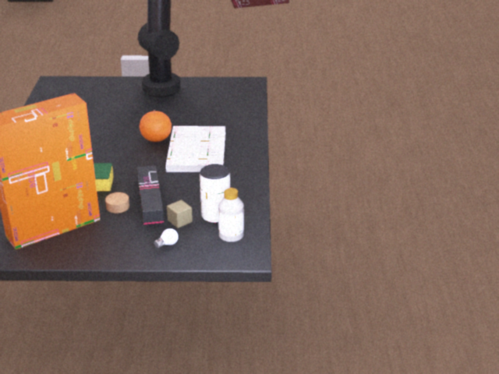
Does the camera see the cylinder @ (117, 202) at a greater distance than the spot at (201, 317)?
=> No.
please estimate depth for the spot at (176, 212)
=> Around 5.8 feet.
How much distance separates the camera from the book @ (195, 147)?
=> 6.8 feet or so.
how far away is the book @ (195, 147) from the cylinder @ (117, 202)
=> I get 1.0 feet.
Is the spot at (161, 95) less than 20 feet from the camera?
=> Yes.
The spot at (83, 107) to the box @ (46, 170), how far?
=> Around 0.5 feet.
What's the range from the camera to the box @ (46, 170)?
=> Roughly 5.5 feet from the viewpoint.
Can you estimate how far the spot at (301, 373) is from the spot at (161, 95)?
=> They're about 2.9 feet apart.
